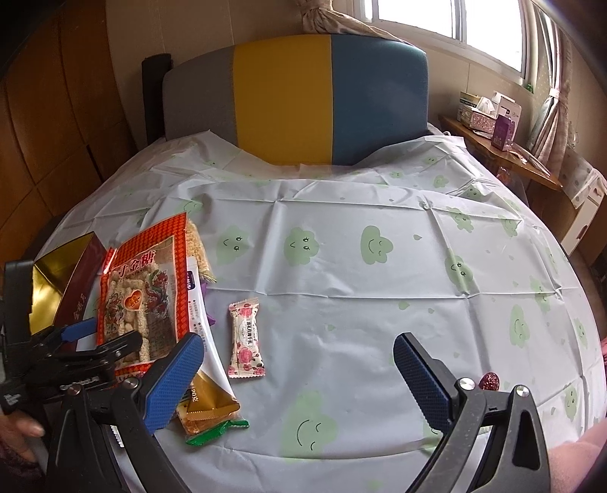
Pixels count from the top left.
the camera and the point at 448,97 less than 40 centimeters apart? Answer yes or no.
no
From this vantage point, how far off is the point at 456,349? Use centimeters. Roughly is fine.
approx. 19 centimeters
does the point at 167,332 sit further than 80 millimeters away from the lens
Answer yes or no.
yes
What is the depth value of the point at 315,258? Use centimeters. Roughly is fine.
approx. 29 centimeters
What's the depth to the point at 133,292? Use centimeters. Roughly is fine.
approx. 21 centimeters
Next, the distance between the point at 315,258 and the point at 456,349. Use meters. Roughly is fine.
approx. 0.20 meters
